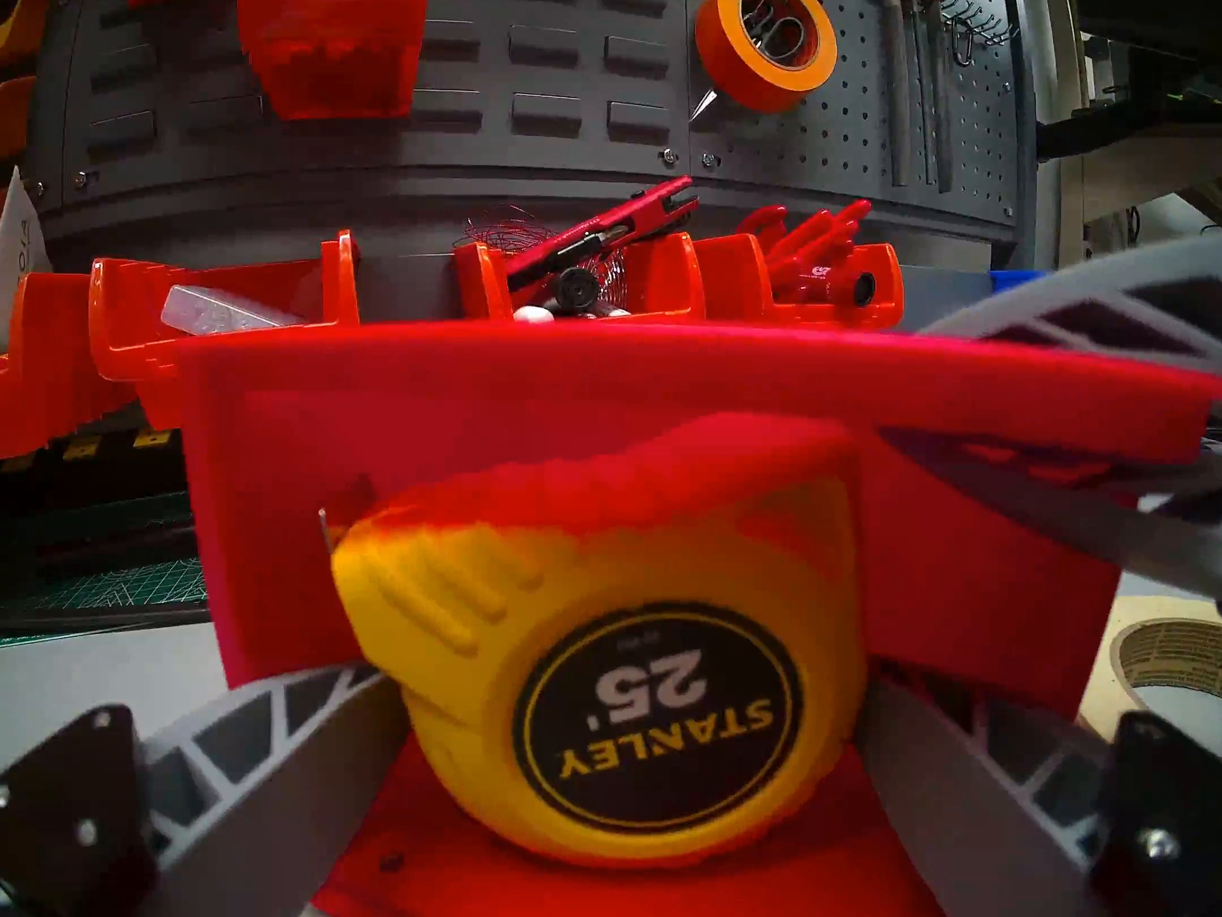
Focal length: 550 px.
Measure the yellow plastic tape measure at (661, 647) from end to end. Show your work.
Real size ≈ 6.8 cm
Edges: (409, 708), (858, 600)
Apparent size = sqrt((858 - 409)^2 + (708 - 600)^2) = 462 px
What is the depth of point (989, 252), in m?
0.63
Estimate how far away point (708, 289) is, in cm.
30.4
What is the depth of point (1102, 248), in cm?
75.0
